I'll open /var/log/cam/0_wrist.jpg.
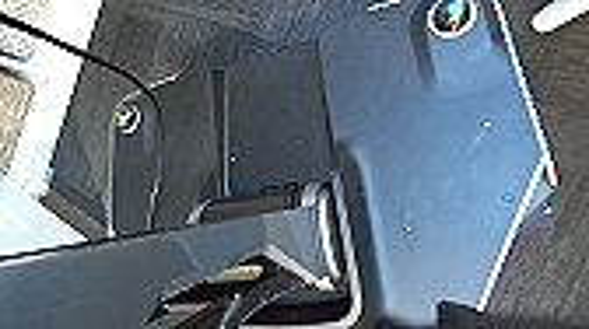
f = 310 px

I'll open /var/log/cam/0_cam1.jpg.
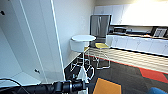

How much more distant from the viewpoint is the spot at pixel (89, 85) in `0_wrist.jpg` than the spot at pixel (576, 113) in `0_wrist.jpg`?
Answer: approx. 32.9 cm
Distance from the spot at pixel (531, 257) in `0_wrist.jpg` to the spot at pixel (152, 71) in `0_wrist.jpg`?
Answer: approx. 109.2 cm
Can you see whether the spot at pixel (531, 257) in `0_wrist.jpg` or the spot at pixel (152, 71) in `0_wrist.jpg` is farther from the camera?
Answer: the spot at pixel (152, 71) in `0_wrist.jpg`
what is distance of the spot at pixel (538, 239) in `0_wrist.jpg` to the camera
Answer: approx. 64.7 cm
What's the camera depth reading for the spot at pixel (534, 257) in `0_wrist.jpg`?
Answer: approx. 65.0 cm
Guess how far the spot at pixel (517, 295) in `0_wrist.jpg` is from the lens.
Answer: approx. 65.9 cm
